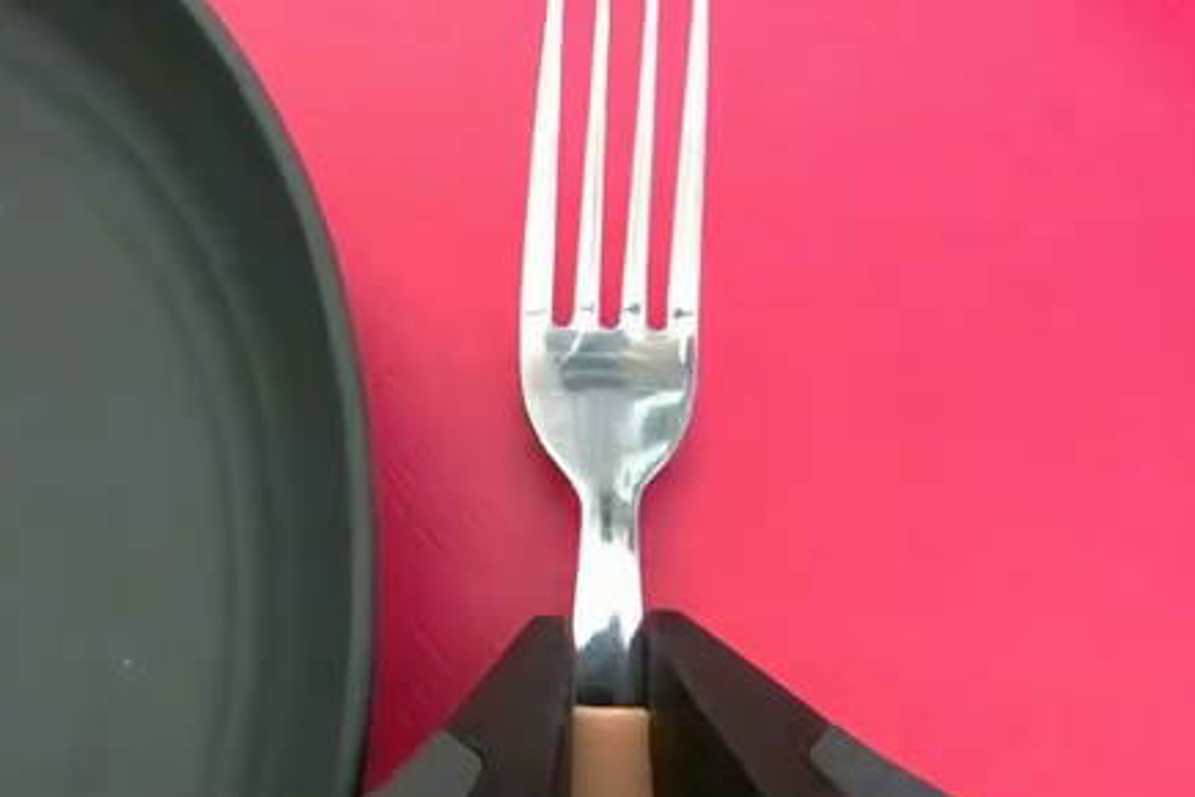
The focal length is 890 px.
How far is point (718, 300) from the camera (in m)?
0.131
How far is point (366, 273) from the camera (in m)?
0.134
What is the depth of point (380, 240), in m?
0.136
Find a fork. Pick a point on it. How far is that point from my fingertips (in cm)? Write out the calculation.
Where the fingertips would meet: pixel (592, 648), depth ~ 10.9 cm
Fork: pixel (608, 375), depth ~ 12.0 cm
Forward = object depth - fingertip depth = 12.0 - 10.9 = 1.1 cm
Right of the fingertips ~ 0.3 cm
Down from the fingertips ~ -3.5 cm
Distance = sqrt(forward**2 + right**2 + down**2) = sqrt(1.1**2 + 0.3**2 + (-3.5)**2) = 3.7 cm
